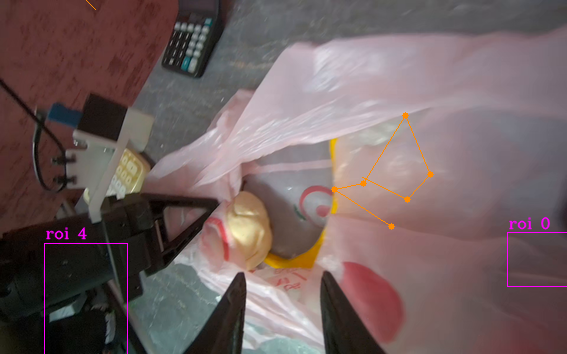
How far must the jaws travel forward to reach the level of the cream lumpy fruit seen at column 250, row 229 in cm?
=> about 9.7 centimetres
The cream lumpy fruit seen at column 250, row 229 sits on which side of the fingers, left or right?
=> left
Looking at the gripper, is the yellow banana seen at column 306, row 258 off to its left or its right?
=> right
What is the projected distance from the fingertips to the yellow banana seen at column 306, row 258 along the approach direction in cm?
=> about 9.1 centimetres
